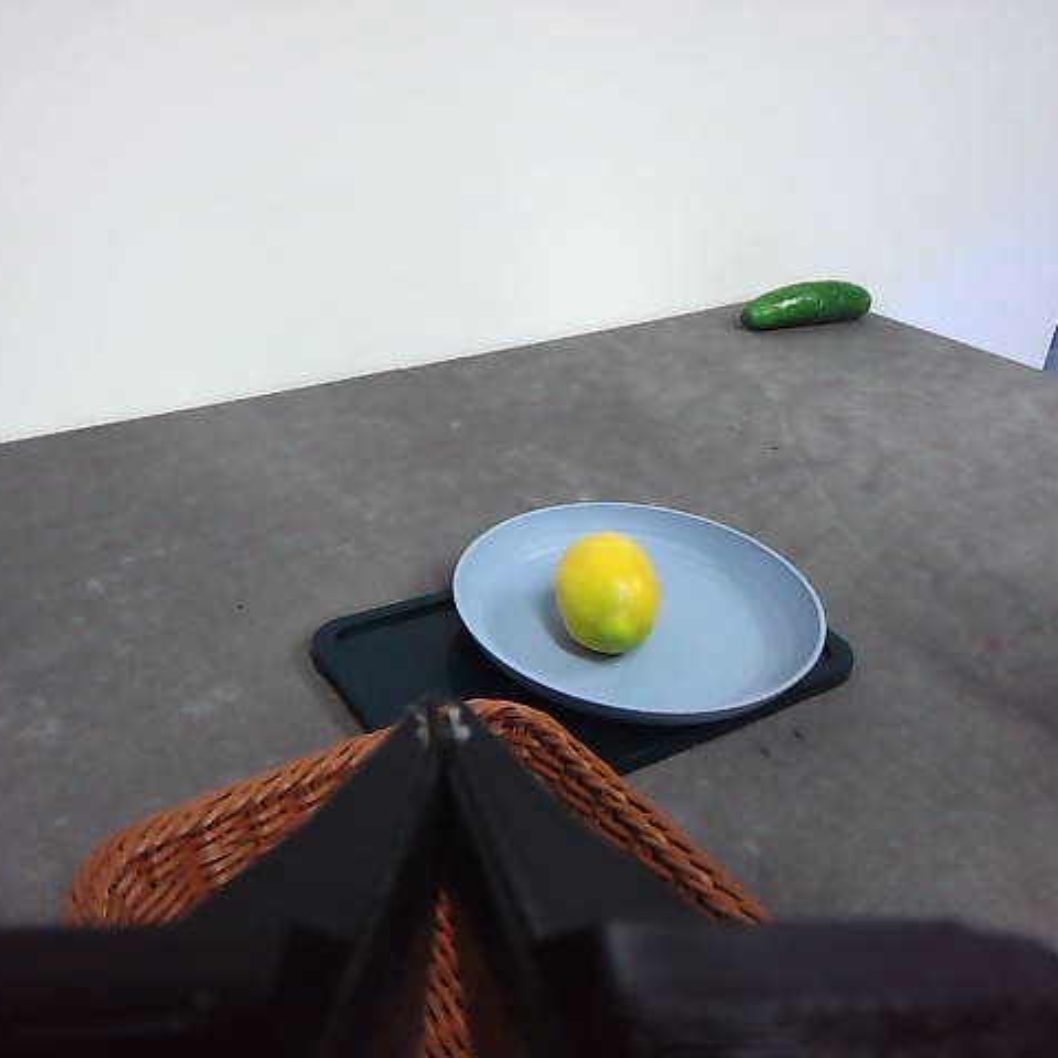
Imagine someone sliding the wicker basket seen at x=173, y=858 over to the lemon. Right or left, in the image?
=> Right.
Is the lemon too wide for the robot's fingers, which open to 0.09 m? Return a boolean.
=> False
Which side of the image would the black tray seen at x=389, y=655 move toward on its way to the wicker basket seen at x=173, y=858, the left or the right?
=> Left.
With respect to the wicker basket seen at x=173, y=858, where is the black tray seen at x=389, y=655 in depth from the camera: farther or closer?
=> Farther.
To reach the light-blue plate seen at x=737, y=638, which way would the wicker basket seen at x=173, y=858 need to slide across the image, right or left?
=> Right.
